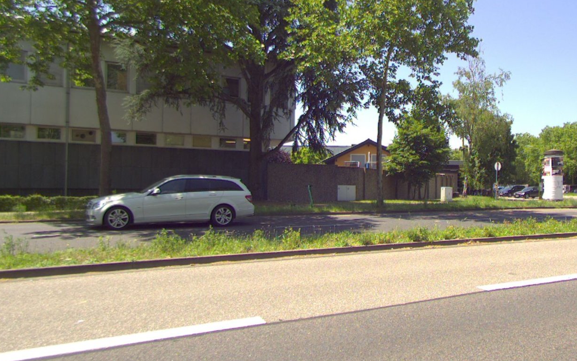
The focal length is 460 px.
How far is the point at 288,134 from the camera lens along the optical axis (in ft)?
97.1

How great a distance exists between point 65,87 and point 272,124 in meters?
10.9

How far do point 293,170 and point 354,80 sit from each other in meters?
8.41

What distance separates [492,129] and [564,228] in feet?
110

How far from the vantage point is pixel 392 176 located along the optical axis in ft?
120

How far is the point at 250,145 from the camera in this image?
26090 mm

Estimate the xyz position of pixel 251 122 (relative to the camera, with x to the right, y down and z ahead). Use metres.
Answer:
(-1.95, -3.06, 26.06)

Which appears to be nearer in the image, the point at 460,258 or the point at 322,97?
the point at 460,258

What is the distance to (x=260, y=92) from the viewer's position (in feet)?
94.7

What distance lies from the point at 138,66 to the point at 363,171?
58.4 ft

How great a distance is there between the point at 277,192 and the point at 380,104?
1156 cm

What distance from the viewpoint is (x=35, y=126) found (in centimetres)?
2520

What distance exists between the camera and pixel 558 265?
23.8 feet

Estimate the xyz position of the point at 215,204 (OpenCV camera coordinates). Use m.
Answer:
(-2.09, 0.66, 13.94)

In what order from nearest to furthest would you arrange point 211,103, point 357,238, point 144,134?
point 357,238 → point 211,103 → point 144,134

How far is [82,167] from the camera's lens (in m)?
25.8

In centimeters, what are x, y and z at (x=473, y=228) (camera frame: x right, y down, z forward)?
(453, 113, 1088)

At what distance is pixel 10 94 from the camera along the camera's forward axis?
24.3m

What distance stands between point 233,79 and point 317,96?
8537mm

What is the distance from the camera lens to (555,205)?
71.9ft

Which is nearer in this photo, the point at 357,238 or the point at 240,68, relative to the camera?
the point at 357,238

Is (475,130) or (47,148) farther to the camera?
(475,130)

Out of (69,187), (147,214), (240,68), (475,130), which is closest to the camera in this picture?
(147,214)
